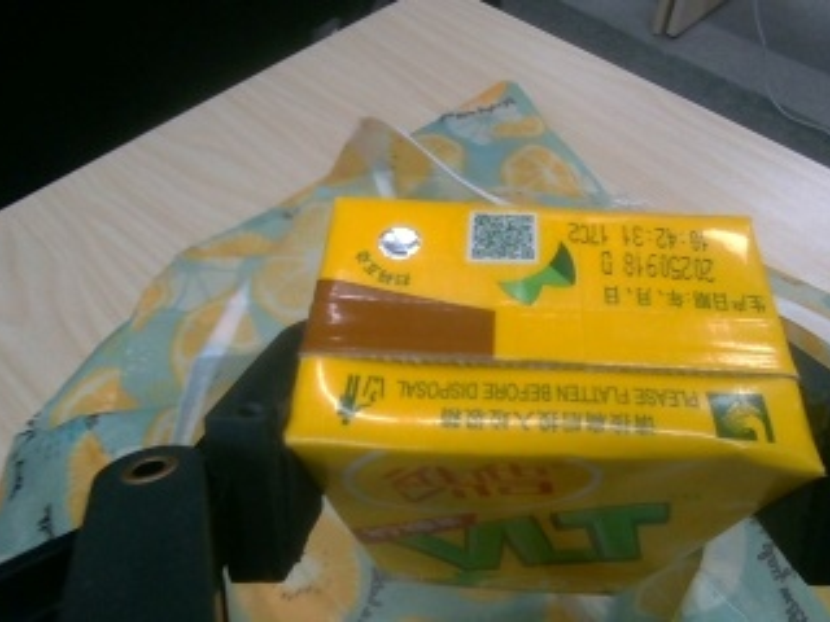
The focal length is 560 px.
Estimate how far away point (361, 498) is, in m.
0.08
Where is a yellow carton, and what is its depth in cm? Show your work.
Location: (548, 421)
Endpoints: (296, 386), (801, 412)
Apparent span = sqrt((801 - 296)^2 + (412 - 386)^2) = 506 px
Real span ≈ 6.0 cm
Depth = focal length * real span / apparent span = 560 * 6.0 / 506 = 6.6 cm
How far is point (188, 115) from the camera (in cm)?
34.9
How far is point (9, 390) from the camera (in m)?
0.25
